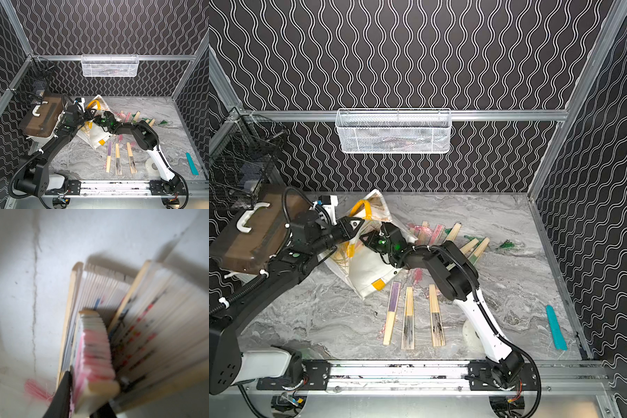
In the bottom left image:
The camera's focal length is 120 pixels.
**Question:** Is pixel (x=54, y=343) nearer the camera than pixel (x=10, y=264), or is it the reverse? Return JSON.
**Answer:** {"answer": "pixel (x=10, y=264)"}

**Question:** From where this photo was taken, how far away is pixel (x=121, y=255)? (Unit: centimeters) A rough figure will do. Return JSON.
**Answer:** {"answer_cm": 6}

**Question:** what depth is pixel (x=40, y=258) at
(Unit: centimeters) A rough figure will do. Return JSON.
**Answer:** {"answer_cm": 6}

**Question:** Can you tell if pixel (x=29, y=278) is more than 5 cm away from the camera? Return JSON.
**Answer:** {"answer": true}

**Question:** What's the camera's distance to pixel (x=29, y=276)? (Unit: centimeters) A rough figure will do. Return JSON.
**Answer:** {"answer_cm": 6}

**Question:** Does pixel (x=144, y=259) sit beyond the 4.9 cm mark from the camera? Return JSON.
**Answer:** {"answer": true}

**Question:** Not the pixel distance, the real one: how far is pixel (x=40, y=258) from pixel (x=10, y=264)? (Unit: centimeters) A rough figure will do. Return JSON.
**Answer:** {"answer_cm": 2}

